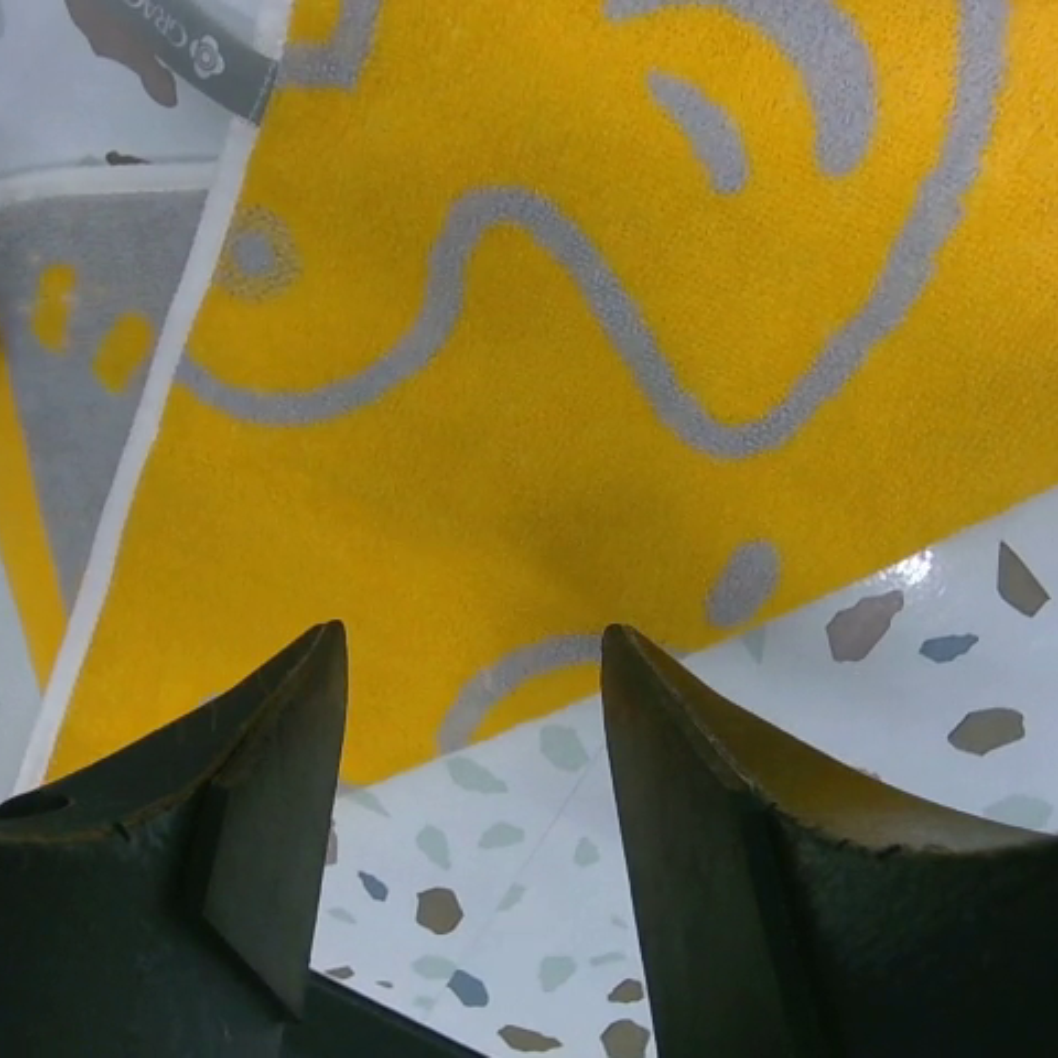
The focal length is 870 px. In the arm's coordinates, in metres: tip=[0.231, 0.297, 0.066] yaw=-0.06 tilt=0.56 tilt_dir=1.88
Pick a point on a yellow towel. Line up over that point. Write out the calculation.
Yellow towel: pixel (655, 314)
Where the gripper would land: (523, 546)
Offset right in the picture ≈ 0.026 m
Offset up in the picture ≈ 0.052 m
Picture right, in the arm's axes = (cos(yaw), sin(yaw)) = (cos(-0.06), sin(-0.06)) = (0.998, -0.060)
Picture up, in the arm's axes = (-sin(yaw), cos(yaw)) = (0.060, 0.998)
Move = offset right × picture right + offset up × picture up = 0.026 × (0.998, -0.060) + 0.052 × (0.060, 0.998) = (0.029, 0.050) m
Target = tip + move = (0.231, 0.297) + (0.029, 0.050) = (0.260, 0.347) m
Distance to move = √(0.029² + 0.050²) = 0.058 m
Lined up to begin with (within 0.02 m)? 0.058 ≥ 0.02, so no
